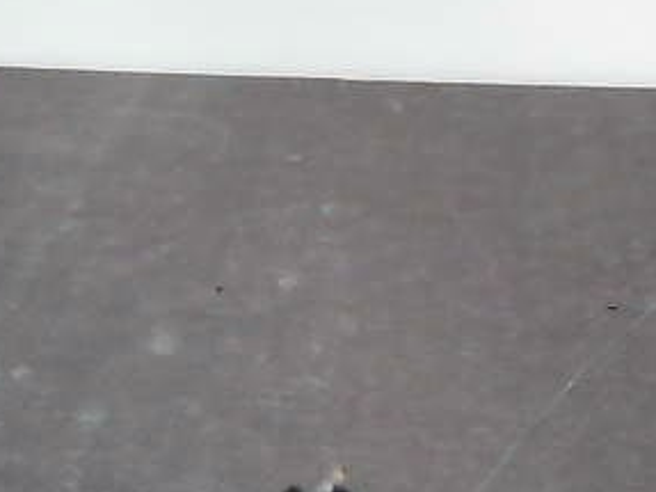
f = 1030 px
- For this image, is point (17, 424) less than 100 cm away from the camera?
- Yes.
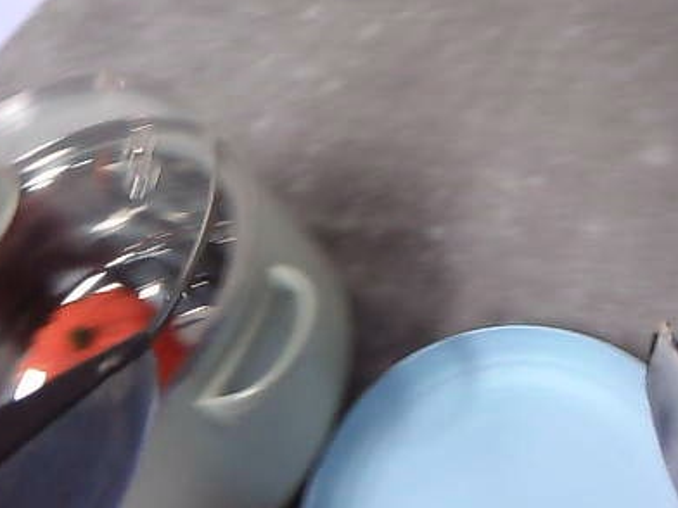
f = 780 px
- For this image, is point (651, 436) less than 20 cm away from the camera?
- No.
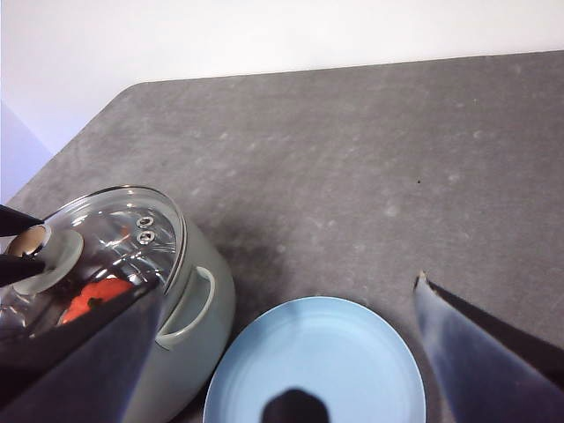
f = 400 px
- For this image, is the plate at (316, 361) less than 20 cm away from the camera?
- No.
